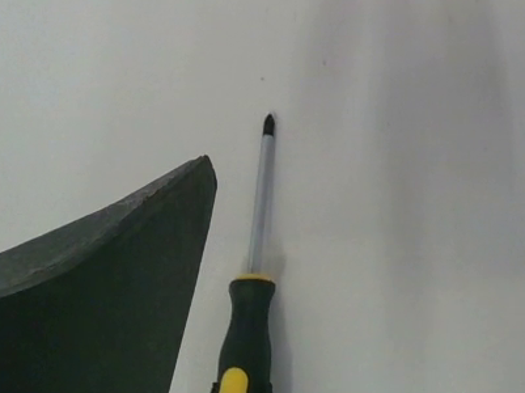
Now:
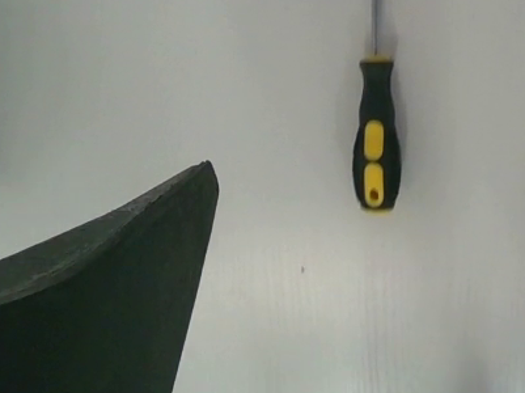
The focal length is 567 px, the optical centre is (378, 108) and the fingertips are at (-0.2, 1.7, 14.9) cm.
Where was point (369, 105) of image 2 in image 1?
[235, 341]
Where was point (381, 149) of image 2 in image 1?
out of view
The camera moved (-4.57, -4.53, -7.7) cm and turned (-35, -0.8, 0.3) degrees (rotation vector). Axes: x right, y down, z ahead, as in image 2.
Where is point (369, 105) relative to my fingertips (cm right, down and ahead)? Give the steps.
Same point in image 1: (235, 341)
Lens distortion: small
Without the rotation = (235, 341) rotated by (35, 0.8, -0.3) degrees = (251, -19)
Disparity in y = -19 - 105 = -124 px
Pixels from centre = -19 - 108 = -127 px
Depth = (focal length * move down - pixels from centre * move ahead) / disparity = (567 * (-4.53) - (-127) * (-7.7)) / (-124) = (-2568.51 - 977.9) / (-124) = -3546.41 / (-124) = 28.6 cm
Right of the camera = (x - centre x) * depth / focal length = (369 - 378) * 28.6 / 567 = -0.5 cm
Down from the camera = (y - centre y) * depth / focal length = (105 - 108) * 28.6 / 567 = -0.2 cm
From the fingertips = (right, down, depth) - fingertips = (-0.5, -0.2, 28.6) - (-0.2, 1.7, 14.9) = (-0.3, -1.9, 13.7) cm
Between the fingers? no
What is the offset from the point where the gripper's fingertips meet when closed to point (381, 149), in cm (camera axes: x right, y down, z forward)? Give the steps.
Same point in image 1: out of view, so can't triangulate
Depth: about 29.2 cm
Right of the camera = (x - centre x) * depth / focal length = (381 - 378) * 29.2 / 567 = 0.2 cm
Down from the camera = (y - centre y) * depth / focal length = (149 - 108) * 29.2 / 567 = 2.1 cm
From the fingertips = (right, down, depth) - fingertips = (0.2, 2.1, 29.2) - (-0.2, 1.7, 14.9) = (0.4, 0.4, 14.3) cm
Between the fingers? no
